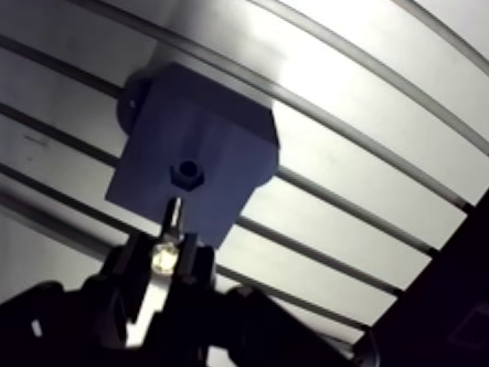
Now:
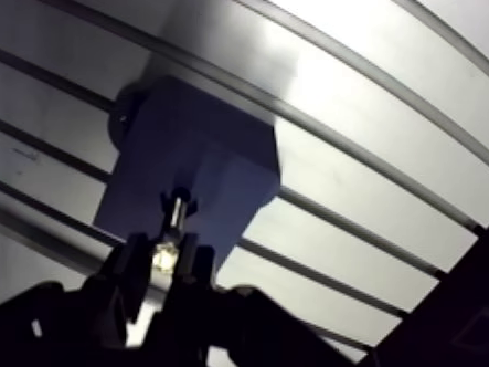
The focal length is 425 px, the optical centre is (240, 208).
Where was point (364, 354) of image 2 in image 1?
[362, 334]
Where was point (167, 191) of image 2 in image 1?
[175, 167]
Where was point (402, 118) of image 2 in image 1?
[391, 101]
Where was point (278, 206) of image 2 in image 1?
[276, 185]
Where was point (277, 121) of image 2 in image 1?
[275, 104]
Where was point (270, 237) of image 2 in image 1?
[268, 214]
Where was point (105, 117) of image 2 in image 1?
[113, 103]
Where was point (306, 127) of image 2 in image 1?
[301, 110]
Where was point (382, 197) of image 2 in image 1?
[374, 176]
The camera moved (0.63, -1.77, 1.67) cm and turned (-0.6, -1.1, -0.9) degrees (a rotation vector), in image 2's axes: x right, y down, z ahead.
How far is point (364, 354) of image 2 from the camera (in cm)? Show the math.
In image 1: (362, 334)
Lens distortion: too large to triangulate
Estimated depth ≈ 36.9 cm
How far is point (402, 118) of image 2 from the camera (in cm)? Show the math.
In image 1: (391, 101)
Lens distortion: too large to triangulate
Estimated depth ≈ 25.6 cm
